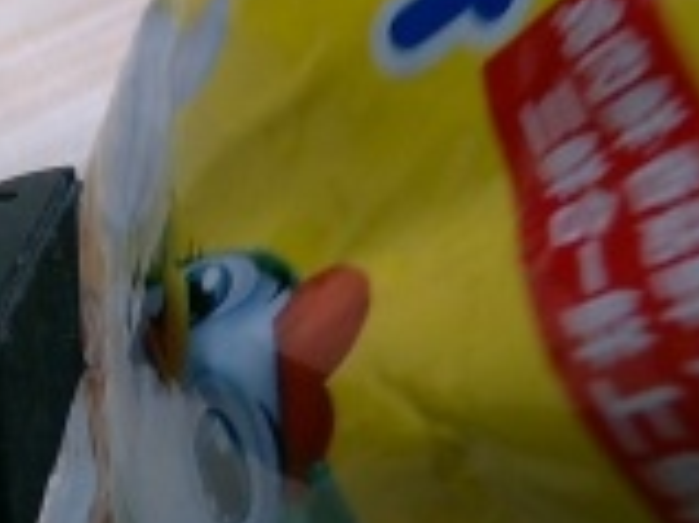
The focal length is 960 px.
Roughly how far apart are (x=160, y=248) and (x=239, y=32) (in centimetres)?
2.0

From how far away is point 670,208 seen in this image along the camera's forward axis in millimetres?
48

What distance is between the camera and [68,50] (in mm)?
211

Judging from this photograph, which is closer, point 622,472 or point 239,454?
point 622,472

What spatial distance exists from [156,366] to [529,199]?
0.130ft

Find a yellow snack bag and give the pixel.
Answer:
[674, 265]

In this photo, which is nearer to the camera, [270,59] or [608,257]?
[608,257]

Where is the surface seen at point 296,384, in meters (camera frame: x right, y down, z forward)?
(-0.004, 0.008, 0.064)

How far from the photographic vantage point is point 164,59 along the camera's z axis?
3.53 inches

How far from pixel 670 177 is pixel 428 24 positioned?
0.021m

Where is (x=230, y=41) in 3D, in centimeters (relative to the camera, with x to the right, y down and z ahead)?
(-1.0, -1.8, 7.8)

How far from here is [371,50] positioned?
0.066 meters

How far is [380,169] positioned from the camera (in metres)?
0.064

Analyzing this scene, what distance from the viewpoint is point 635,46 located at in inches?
2.02

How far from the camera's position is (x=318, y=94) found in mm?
69

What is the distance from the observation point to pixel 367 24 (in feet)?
0.218

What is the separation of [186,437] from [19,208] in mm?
44

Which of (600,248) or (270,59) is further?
(270,59)
